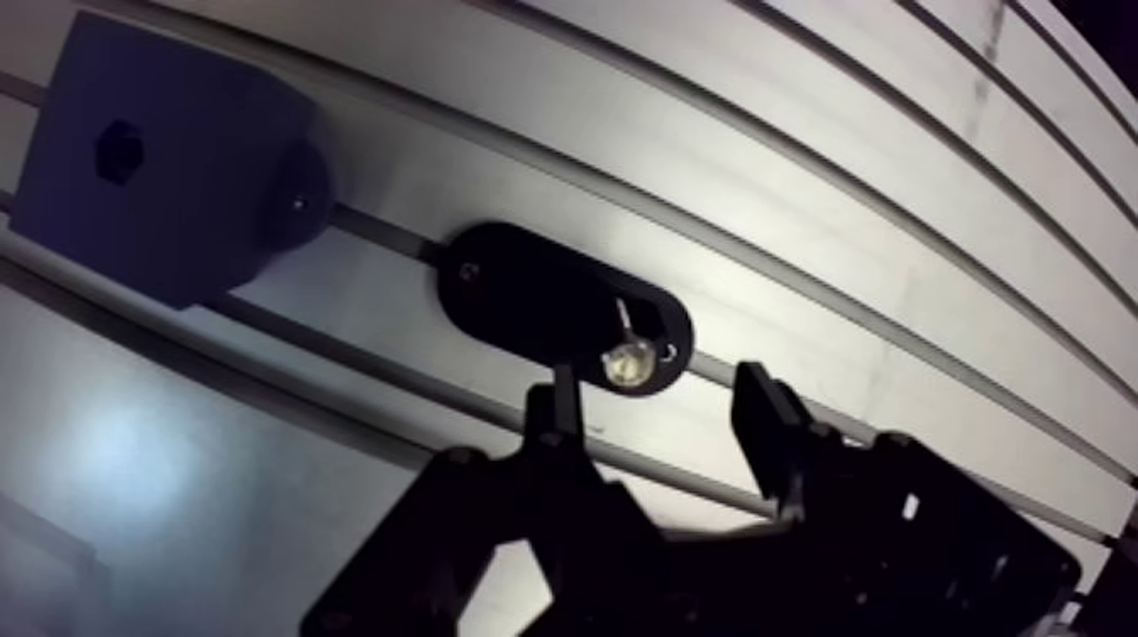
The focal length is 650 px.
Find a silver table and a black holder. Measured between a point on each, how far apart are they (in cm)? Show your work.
Silver table: at (849, 222), depth ~ 26.2 cm
Black holder: at (525, 288), depth ~ 24.0 cm
Difference across the image ~ 14.5 cm
Depth difference = 26.2 - 24.0 = 2.2 cm
Total distance = sqrt(difference across the image**2 + depth difference**2) = sqrt(14.5**2 + 2.2**2) = 14.7 cm
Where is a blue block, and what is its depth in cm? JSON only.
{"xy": [170, 171], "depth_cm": 16.2}
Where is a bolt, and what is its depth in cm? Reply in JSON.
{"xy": [632, 360], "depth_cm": 23.3}
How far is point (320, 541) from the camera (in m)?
0.250
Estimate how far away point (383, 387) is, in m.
0.252
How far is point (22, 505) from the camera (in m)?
0.229
